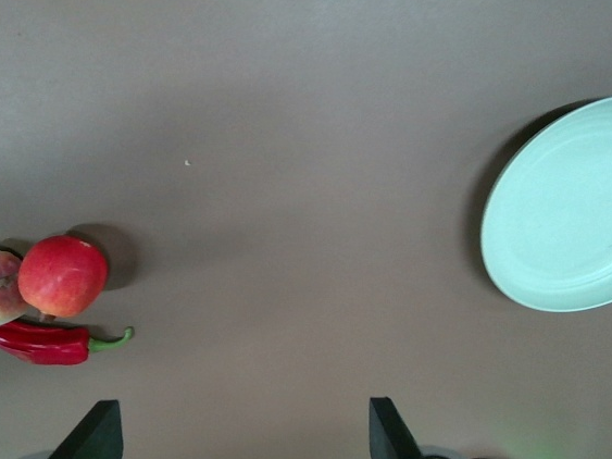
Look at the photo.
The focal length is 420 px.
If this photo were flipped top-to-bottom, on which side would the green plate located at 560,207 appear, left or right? Right
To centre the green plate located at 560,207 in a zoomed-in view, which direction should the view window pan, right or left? Right
